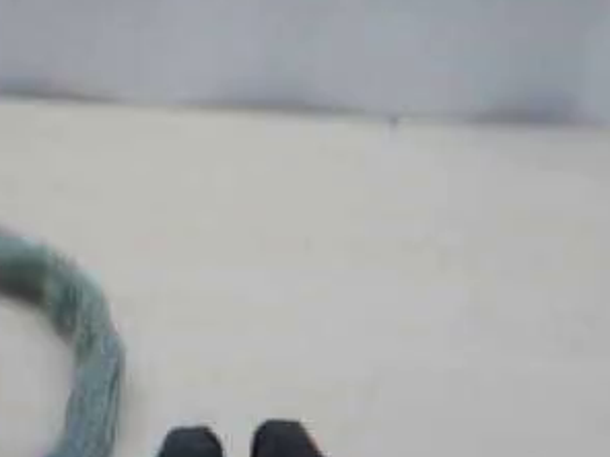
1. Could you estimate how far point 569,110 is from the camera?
785 mm
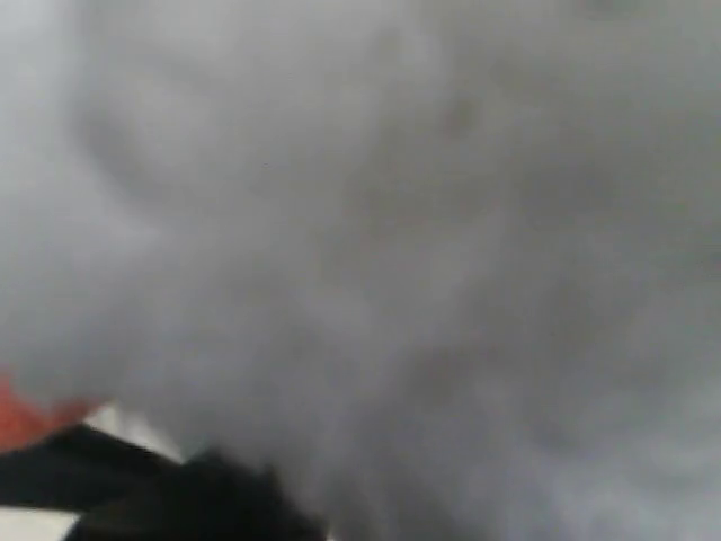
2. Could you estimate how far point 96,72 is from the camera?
240 mm
